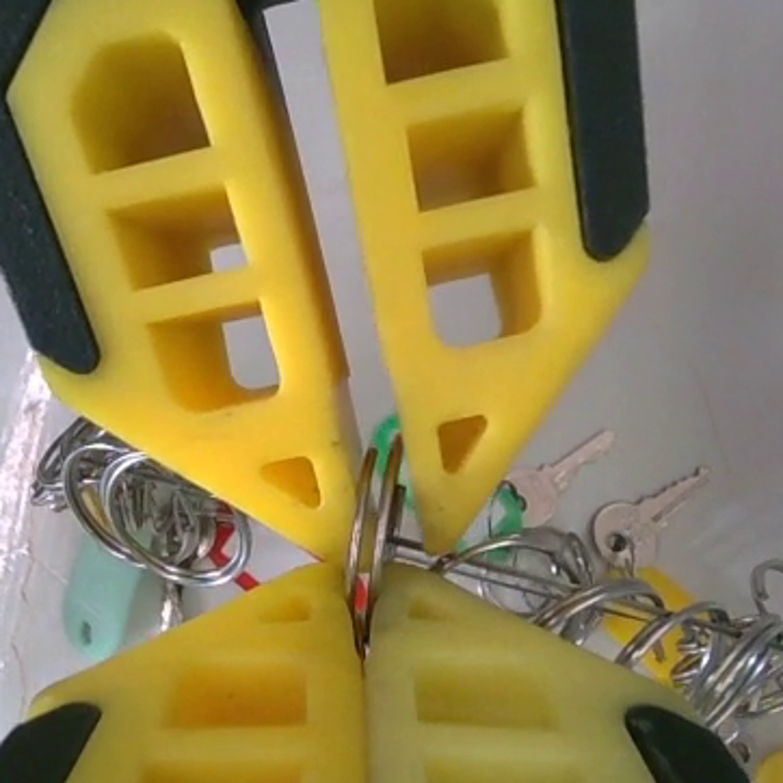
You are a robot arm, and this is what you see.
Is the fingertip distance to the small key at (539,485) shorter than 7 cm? No.
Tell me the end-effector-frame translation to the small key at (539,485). Right: 5.0 cm, down: 7.8 cm, forward: 12.0 cm.
